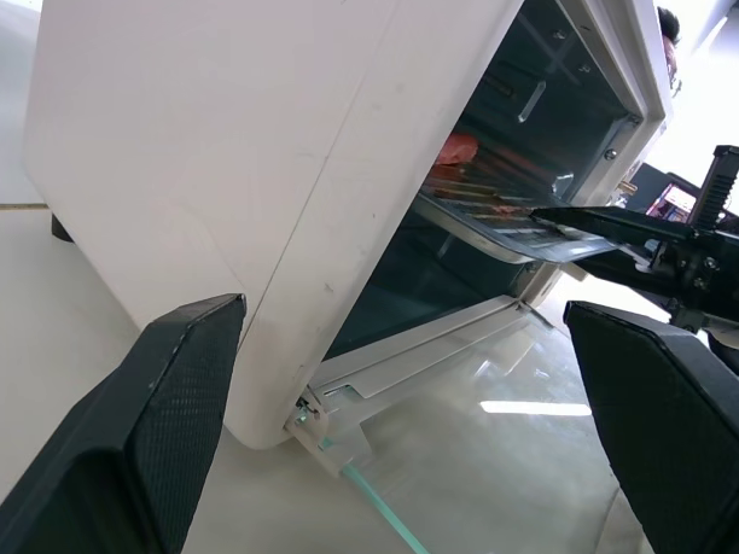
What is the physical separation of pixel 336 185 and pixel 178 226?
0.06 meters

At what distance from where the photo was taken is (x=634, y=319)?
8.5 centimetres

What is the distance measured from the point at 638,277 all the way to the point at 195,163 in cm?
21.6

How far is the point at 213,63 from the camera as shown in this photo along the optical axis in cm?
13.0

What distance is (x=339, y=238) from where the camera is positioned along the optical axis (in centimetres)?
11.4

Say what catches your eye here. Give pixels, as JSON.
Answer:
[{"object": "door", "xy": [431, 354]}]

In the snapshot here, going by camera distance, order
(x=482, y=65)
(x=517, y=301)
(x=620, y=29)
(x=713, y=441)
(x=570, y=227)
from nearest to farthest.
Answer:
(x=713, y=441) → (x=482, y=65) → (x=620, y=29) → (x=570, y=227) → (x=517, y=301)

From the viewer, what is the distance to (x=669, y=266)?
0.23 meters

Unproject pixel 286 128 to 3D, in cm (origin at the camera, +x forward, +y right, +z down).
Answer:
(12.0, -2.1, -3.7)

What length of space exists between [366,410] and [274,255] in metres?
0.07

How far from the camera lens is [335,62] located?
0.369ft

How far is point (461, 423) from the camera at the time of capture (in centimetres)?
28.9

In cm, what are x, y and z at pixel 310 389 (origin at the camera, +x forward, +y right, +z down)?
(15.4, -1.9, 3.6)

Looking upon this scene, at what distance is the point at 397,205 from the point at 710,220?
0.22m

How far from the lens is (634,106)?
9.43 inches

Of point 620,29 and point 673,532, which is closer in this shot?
point 673,532

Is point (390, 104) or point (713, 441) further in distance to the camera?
point (390, 104)

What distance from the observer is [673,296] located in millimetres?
233
